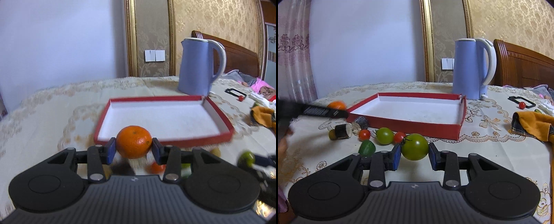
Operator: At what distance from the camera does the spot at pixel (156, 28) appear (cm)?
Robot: Approximately 83.7 centimeters
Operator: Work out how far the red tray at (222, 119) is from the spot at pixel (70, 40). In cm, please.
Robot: Approximately 102.0 centimeters
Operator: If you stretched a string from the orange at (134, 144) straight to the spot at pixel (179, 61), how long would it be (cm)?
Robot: Approximately 110.8 centimeters
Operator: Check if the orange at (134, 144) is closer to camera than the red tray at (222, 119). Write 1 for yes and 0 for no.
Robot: 1
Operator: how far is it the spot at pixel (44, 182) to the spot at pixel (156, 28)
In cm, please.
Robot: Approximately 104.9 centimeters
